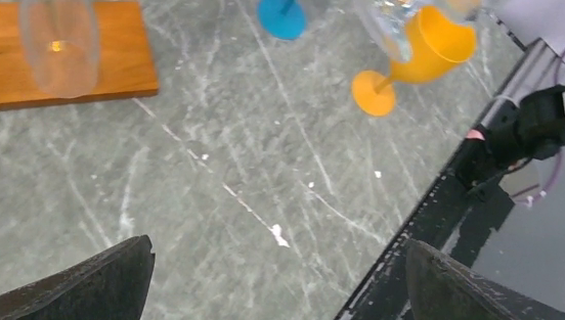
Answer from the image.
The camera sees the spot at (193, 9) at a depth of 61.2 cm.
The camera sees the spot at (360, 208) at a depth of 60.0 cm.
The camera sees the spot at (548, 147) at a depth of 59.8 cm.
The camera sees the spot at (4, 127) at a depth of 48.5 cm.
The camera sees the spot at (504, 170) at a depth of 68.5 cm.
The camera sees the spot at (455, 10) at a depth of 25.2 cm.
